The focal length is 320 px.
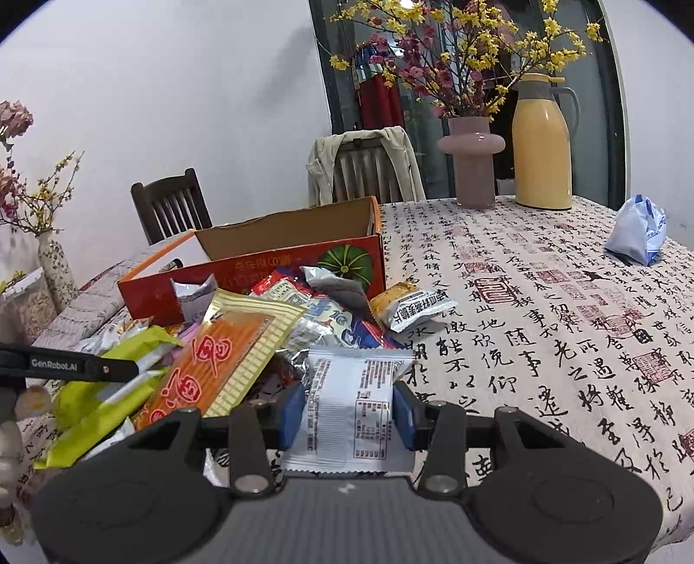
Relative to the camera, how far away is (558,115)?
48.5 centimetres

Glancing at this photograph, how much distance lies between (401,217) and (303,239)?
23.0 cm

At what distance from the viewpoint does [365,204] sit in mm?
494

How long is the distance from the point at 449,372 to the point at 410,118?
2.263 meters

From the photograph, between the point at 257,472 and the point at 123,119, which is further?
the point at 123,119

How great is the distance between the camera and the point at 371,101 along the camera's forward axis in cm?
134.9

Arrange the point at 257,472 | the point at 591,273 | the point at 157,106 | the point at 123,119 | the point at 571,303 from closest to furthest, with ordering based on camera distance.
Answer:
the point at 257,472 < the point at 571,303 < the point at 591,273 < the point at 123,119 < the point at 157,106

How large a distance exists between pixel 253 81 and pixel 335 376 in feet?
7.175

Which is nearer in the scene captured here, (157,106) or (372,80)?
(157,106)

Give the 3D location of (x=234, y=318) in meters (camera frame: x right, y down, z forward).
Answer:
(-0.084, 0.004, 0.228)

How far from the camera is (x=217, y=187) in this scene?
4.921ft

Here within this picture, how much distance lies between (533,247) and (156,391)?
47.7cm

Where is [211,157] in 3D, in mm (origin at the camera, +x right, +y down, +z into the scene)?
(-722, -821, 1451)

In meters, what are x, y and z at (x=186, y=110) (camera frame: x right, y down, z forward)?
(-0.782, -0.977, 1.186)

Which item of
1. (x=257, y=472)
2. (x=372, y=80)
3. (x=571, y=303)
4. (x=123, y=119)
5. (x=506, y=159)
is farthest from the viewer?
(x=506, y=159)

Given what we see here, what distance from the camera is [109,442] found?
176 millimetres

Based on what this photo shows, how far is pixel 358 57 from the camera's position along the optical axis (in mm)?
1234

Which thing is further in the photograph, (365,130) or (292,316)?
(365,130)

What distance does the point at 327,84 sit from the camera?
1.732 meters

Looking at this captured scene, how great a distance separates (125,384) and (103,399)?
0.023m

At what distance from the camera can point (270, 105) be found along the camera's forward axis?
1712mm

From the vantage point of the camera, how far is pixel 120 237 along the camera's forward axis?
846 millimetres

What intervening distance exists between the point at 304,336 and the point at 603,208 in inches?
31.34
